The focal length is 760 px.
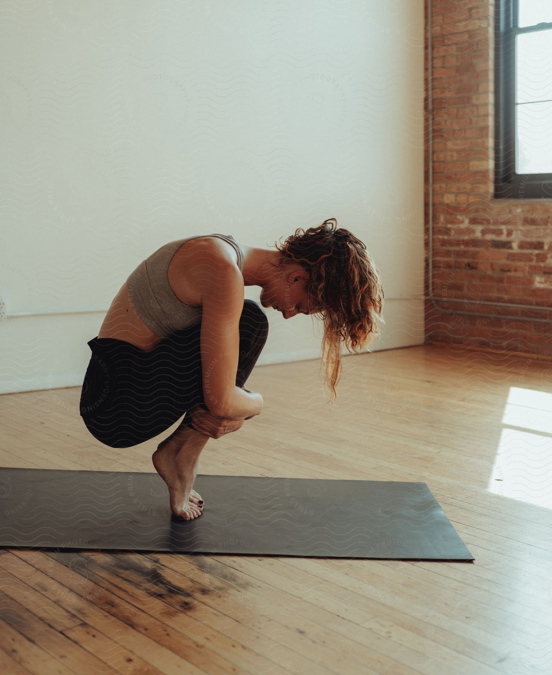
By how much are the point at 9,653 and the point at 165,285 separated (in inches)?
30.0

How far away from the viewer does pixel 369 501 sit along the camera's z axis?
191 centimetres

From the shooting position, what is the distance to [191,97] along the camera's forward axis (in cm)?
337

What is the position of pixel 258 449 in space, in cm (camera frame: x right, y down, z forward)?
(-5, 35, 236)

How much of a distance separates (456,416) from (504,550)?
1.17m

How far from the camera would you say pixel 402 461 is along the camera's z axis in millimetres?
2262

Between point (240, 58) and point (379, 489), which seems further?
point (240, 58)

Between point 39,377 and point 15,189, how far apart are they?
767 millimetres

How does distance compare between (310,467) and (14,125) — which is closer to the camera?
(310,467)

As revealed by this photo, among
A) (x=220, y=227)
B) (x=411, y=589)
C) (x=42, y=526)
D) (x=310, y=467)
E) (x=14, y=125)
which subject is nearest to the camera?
(x=411, y=589)

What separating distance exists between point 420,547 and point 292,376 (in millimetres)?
1838

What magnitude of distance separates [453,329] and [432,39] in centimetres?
156

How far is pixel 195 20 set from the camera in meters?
3.35

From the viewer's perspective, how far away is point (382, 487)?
6.63ft

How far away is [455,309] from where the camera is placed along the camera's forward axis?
4.12 m

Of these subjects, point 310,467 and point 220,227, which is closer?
point 310,467

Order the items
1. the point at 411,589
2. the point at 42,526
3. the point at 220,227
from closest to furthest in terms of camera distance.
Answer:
the point at 411,589, the point at 42,526, the point at 220,227

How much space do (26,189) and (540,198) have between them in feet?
7.93

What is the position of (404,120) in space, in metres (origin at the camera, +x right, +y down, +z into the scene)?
(0.67, -1.13, 3.99)

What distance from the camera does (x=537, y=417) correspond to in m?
2.76

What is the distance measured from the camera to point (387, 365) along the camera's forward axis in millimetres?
3678

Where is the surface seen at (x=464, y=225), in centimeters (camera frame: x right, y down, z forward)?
(101, -60, 406)

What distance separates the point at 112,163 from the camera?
3211 mm
